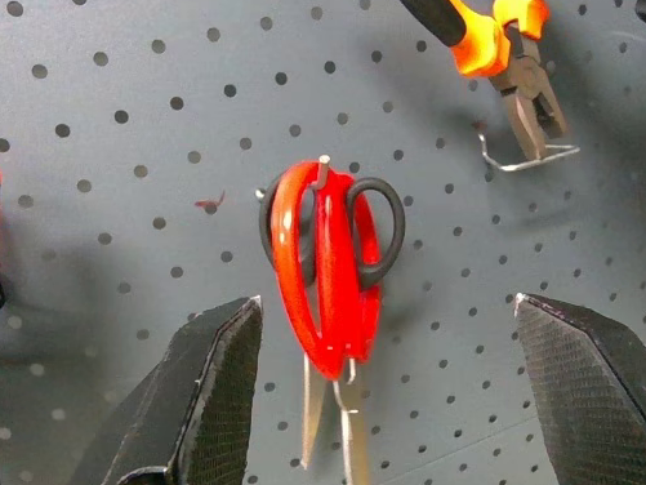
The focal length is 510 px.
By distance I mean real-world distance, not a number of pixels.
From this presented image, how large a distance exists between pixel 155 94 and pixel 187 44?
0.026 meters

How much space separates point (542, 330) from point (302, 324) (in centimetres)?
10.0

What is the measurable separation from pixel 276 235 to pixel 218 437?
106mm

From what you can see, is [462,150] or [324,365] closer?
[324,365]

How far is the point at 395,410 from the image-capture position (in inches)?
11.31

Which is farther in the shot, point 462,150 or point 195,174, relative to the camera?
point 462,150

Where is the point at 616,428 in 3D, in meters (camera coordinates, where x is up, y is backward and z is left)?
(-0.026, -0.067, -0.041)

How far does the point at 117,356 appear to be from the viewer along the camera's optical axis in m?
0.242

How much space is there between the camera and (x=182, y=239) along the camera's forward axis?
9.48 inches

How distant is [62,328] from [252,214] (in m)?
0.101

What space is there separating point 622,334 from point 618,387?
0.039ft

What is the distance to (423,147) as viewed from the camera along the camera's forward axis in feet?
0.862

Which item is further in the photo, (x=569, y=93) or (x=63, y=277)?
(x=569, y=93)

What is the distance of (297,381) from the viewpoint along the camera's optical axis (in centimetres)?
26.7

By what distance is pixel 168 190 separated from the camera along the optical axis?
0.774 feet

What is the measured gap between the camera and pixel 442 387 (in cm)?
29.2

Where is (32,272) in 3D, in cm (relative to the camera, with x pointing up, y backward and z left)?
(-1.4, -22.7, 12.9)

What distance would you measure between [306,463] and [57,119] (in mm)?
212

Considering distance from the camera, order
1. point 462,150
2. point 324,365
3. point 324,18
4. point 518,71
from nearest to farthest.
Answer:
1. point 324,365
2. point 518,71
3. point 324,18
4. point 462,150

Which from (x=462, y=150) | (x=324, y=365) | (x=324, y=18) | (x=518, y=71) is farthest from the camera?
(x=462, y=150)

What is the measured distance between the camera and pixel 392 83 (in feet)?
0.830

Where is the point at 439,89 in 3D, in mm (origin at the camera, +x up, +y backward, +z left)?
(78, -260, -59)

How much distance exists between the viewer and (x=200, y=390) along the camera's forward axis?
7.0 cm
